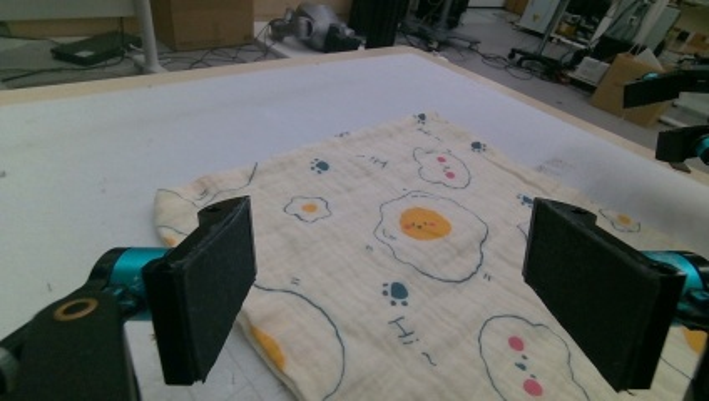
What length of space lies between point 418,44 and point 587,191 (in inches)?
124.58

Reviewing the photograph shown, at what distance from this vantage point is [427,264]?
0.717 feet

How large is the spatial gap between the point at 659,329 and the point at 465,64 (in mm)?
3246

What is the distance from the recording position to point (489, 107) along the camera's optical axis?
44.2cm

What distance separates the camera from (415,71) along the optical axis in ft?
1.662

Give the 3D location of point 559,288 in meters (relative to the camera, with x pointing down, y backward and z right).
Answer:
(0.021, -0.085, 0.048)

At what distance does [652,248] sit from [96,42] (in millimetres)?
2413

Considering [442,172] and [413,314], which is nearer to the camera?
[413,314]

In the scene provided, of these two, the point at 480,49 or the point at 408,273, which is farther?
the point at 480,49

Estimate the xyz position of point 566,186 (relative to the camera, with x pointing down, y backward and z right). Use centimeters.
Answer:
(-1.3, -32.6, 19.1)

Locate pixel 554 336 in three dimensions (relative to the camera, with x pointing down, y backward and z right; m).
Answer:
(0.073, -0.193, 0.107)

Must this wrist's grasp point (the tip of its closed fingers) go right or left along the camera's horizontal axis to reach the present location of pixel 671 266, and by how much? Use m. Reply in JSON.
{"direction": "right", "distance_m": 0.045}

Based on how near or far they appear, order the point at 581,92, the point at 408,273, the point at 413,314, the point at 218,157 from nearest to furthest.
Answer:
the point at 413,314
the point at 408,273
the point at 218,157
the point at 581,92

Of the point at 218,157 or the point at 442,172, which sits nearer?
the point at 218,157

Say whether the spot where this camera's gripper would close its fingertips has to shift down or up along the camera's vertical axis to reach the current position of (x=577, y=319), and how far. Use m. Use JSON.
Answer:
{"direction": "down", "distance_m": 0.019}

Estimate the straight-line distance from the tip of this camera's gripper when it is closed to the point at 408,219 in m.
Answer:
0.138

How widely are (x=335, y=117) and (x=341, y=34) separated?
2206mm

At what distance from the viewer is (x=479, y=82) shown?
0.544m

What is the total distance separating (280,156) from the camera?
0.281 meters

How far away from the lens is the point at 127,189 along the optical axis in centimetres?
22.3

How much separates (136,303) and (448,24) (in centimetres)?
400.3

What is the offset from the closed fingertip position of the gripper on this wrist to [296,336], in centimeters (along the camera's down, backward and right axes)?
(5.6, -5.4, -3.6)

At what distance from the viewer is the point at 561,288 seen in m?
0.085

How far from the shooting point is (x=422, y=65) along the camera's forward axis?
531mm

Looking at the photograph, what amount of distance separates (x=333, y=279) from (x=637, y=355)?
0.487 ft

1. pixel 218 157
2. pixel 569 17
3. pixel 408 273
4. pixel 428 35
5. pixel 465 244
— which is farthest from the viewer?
pixel 569 17

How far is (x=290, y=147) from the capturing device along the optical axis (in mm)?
294
